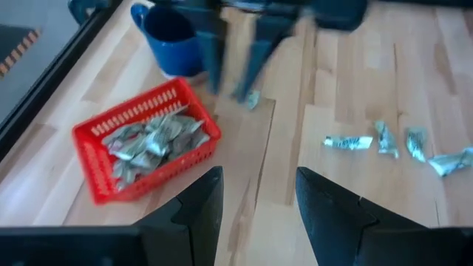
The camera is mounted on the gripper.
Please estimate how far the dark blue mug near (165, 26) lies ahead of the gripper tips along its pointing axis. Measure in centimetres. 31.4cm
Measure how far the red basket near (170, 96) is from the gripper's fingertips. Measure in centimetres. 25.6cm
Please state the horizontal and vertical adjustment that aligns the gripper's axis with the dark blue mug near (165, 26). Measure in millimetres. Left by 127mm / up by 89mm
